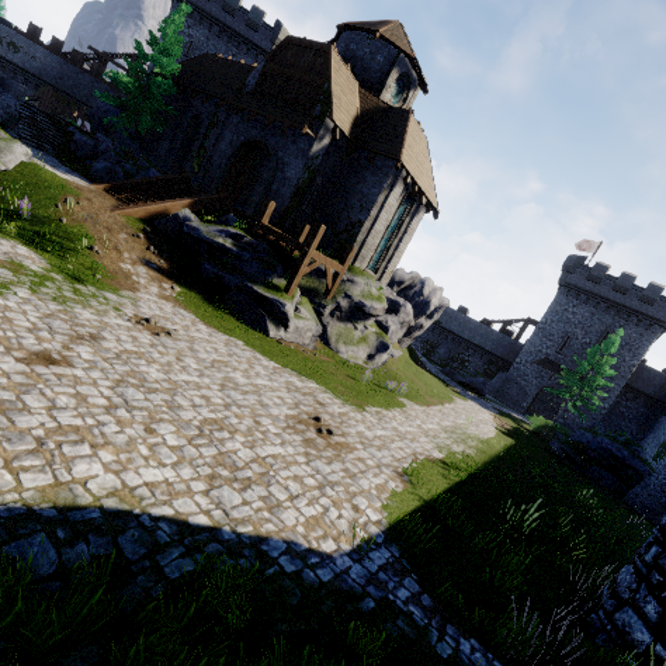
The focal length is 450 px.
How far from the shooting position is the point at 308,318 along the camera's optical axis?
66.8 ft

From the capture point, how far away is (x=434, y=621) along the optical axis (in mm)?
6503

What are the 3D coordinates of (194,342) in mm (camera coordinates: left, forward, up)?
(3974, 12717, -315)

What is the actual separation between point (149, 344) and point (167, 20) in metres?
27.5

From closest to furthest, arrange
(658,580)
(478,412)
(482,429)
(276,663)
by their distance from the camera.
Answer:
(276,663) → (658,580) → (482,429) → (478,412)

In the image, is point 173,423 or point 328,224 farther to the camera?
point 328,224

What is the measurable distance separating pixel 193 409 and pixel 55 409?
2.61 m

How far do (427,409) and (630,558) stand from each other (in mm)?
9409

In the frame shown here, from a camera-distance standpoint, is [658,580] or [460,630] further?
[658,580]

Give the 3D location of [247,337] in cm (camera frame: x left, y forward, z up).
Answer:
(317, 1653, -25)

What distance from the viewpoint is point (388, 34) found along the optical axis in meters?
26.2

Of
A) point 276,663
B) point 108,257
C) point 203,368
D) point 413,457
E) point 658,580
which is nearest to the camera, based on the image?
point 276,663

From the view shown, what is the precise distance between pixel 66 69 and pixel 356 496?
180 ft

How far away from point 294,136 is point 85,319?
16.7 metres

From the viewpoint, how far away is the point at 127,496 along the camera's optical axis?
5519 mm

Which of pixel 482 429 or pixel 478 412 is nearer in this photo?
pixel 482 429

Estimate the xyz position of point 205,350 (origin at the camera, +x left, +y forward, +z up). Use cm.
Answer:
(359, 1249, -54)

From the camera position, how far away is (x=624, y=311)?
46.1 metres

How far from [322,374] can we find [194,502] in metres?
11.0

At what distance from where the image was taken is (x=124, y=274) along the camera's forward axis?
15.6 metres

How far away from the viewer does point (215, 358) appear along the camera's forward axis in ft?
40.0

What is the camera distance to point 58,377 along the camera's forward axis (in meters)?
7.18

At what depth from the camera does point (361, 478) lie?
31.1 ft
